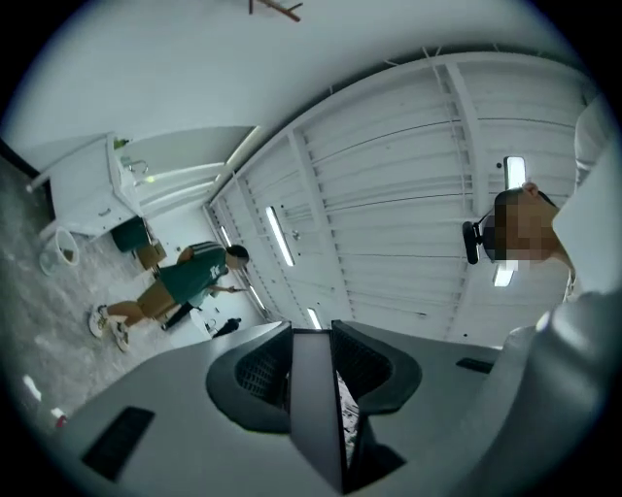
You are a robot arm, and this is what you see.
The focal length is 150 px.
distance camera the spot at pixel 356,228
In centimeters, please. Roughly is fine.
201 cm.

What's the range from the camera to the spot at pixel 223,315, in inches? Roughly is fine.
189 in.

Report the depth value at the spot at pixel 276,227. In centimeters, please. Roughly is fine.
255 cm.

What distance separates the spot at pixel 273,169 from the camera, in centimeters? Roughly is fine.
242 cm.

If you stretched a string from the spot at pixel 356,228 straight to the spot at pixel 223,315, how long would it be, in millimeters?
5617 mm.

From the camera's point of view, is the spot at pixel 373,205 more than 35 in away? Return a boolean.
True

